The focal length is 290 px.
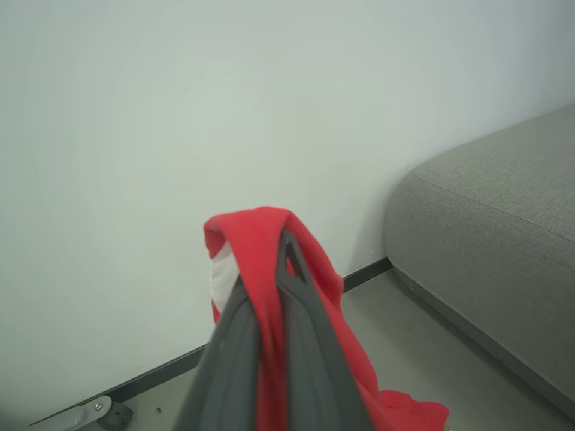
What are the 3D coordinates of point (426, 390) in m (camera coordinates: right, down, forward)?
(0.262, 0.331, 0.536)

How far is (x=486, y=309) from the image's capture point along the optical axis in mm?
494

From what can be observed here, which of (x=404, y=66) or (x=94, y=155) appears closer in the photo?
(x=94, y=155)

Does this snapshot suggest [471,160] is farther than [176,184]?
Yes

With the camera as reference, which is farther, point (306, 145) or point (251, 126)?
point (306, 145)

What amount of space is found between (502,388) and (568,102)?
0.89 metres

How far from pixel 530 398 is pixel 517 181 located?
389 mm

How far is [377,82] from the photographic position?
1.840 ft

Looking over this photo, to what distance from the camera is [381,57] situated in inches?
21.39

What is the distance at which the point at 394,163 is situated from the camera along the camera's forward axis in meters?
0.66

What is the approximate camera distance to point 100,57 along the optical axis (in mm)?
358

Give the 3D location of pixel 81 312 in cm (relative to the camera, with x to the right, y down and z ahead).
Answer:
(-35.3, 16.7, 46.5)

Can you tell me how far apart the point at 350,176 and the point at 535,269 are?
342mm

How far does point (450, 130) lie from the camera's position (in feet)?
2.31

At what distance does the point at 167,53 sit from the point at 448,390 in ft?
2.41

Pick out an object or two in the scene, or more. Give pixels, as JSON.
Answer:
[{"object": "cloth", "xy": [223, 272]}]

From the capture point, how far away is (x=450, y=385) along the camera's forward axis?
53.9 centimetres

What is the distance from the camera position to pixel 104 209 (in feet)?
1.40
